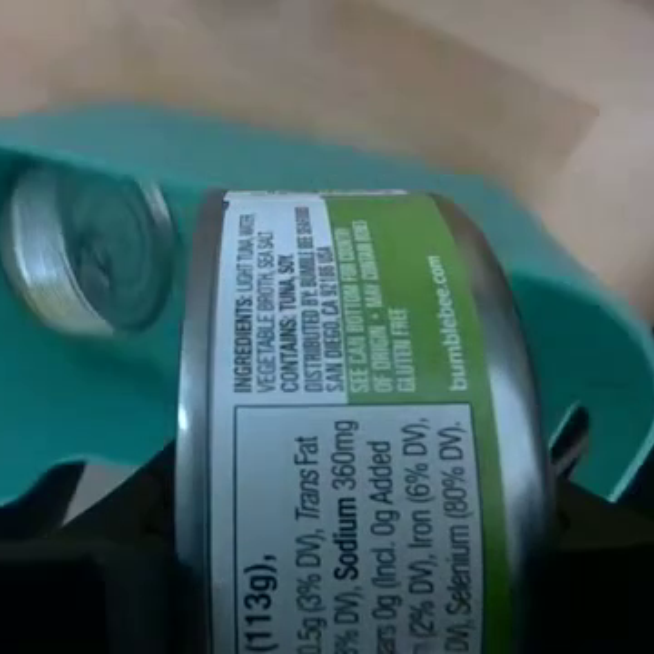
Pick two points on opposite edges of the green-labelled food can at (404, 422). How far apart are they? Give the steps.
Real size ~ 3.8 cm
Endpoints: (180, 422), (535, 422)
Apparent size = 535 - 180 = 355 px
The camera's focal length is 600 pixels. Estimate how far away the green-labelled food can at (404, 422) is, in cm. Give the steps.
Distance from the camera = focal length * real size / apparent size = 600 * 3.8 / 355 = 6.4 cm
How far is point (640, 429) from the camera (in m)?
0.183
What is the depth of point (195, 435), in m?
0.064
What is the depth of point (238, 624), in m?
0.060
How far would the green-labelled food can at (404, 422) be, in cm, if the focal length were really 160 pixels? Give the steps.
Distance from the camera = focal length * real size / apparent size = 160 * 3.8 / 355 = 1.7 cm
